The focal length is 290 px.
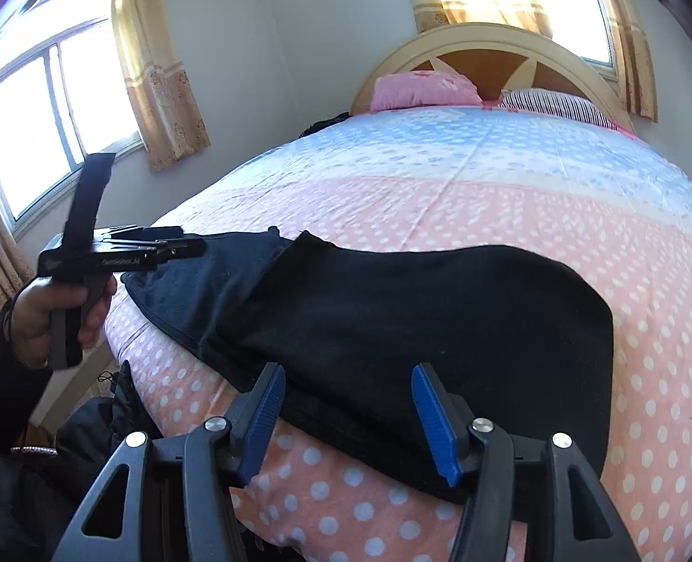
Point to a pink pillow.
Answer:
(423, 91)

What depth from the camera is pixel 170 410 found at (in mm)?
176

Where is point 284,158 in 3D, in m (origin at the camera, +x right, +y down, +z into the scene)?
(-0.184, -0.368, 0.784)

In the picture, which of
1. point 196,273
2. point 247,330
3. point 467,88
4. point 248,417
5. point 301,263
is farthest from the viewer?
point 467,88

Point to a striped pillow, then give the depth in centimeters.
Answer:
(553, 105), 92.1 centimeters

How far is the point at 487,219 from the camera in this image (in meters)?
0.276

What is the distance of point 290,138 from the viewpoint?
2.046m

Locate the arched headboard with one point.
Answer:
(483, 40)

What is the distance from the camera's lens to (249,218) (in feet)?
1.466

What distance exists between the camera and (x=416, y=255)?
194 mm

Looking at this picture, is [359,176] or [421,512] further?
[359,176]

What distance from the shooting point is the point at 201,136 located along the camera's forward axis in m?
1.377

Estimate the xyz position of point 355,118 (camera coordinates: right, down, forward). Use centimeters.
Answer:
(4.8, -85.1, 131.9)

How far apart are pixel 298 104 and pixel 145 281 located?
7.408 feet

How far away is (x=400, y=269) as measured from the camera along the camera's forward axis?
192 millimetres

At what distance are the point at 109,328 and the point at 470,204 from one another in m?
0.513

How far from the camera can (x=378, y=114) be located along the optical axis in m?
1.275

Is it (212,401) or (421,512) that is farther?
(212,401)

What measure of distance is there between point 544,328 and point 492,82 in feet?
6.029

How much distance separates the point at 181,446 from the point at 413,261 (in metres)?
0.171
